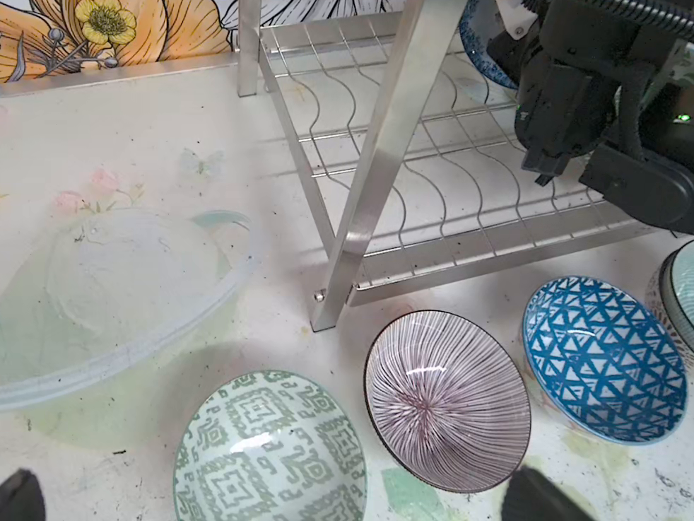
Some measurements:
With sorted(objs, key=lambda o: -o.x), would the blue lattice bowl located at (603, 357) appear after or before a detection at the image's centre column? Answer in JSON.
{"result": "before"}
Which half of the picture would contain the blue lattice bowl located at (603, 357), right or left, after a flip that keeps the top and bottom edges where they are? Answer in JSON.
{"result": "left"}
